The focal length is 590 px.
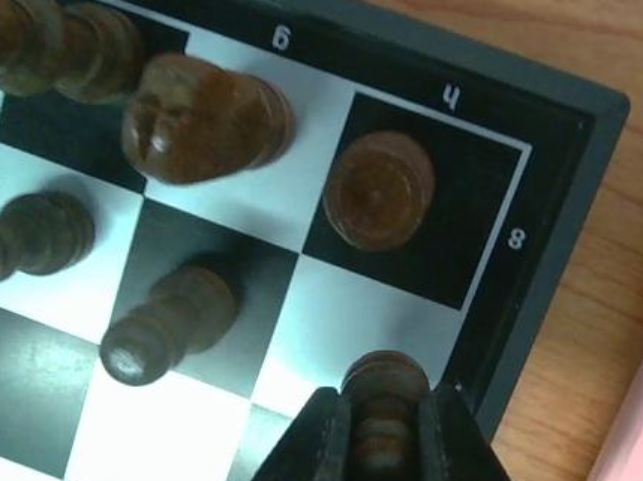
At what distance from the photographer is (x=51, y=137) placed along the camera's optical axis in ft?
0.38

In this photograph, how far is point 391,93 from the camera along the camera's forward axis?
10.2cm

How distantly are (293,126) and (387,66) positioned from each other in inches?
0.77

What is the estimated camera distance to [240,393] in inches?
4.65

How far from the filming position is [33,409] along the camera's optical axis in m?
0.13

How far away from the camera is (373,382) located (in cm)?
9.0

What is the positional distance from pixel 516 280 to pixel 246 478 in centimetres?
6.7

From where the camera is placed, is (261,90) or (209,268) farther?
(209,268)

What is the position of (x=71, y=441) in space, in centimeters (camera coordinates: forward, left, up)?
(12.7, 5.1, -4.1)

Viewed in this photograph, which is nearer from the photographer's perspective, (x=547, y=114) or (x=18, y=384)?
(x=547, y=114)

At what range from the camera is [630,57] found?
0.11 m

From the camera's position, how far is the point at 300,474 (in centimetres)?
6.4

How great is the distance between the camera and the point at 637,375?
0.11m

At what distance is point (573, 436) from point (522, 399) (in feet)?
0.05

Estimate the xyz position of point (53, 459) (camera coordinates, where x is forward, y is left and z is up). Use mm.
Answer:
(128, 55, -45)

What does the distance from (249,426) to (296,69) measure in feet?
0.23

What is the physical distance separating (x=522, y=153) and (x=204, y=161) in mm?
55

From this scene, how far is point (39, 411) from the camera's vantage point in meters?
0.13

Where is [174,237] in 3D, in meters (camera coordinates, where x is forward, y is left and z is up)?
(0.114, 0.027, 0.001)
